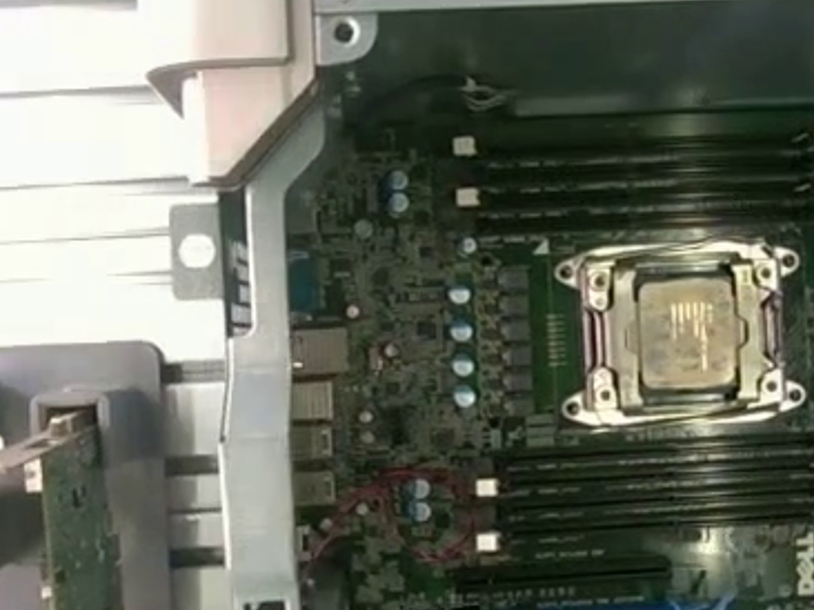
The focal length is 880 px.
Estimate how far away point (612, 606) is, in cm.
36.4
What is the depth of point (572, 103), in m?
0.35
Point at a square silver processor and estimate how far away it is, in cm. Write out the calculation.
Location: (683, 323)
Edges: (583, 336), (781, 329)
Span in the image = √((781 - 583)² + (336 - 329)²) = 198 px
Physical span ≈ 8.2 cm
Distance from the camera = focal length × physical span / span in the image = 880 × 8.2 / 198 = 36.4 cm
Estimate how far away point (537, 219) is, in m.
0.36
